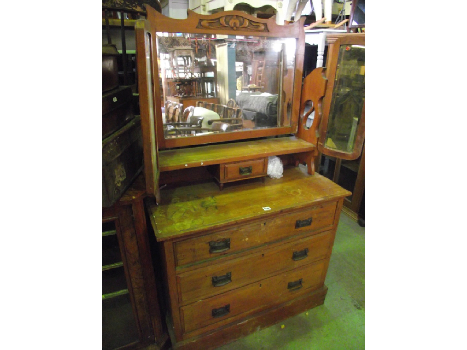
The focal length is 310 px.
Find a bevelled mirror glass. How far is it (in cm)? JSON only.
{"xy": [225, 82], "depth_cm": 161.0}
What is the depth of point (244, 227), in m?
1.49
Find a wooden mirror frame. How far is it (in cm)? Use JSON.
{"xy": [226, 28], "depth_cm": 150.7}
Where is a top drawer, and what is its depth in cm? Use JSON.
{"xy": [253, 234], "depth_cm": 153.5}
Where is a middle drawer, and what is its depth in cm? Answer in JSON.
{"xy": [250, 267], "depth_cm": 161.1}
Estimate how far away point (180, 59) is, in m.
1.48
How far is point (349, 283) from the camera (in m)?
2.20
